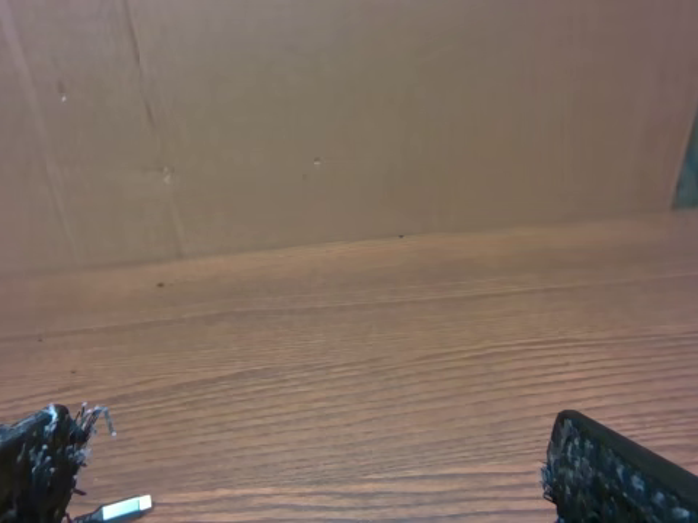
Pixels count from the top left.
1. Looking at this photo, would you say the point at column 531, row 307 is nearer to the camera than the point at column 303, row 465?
No
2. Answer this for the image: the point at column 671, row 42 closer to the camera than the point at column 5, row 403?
No
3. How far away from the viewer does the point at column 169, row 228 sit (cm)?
61.6
